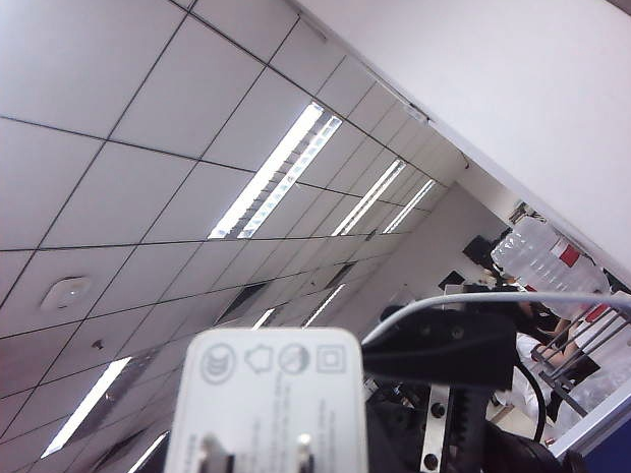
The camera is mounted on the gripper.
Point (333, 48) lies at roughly 8.3 feet from the camera.
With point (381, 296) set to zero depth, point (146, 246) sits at -12.5 feet.
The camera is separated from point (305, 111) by 9.1 feet.
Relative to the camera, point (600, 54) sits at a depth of 4.4 feet.
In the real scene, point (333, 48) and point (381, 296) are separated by 14.4 feet, point to point.
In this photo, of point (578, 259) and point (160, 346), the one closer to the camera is point (578, 259).
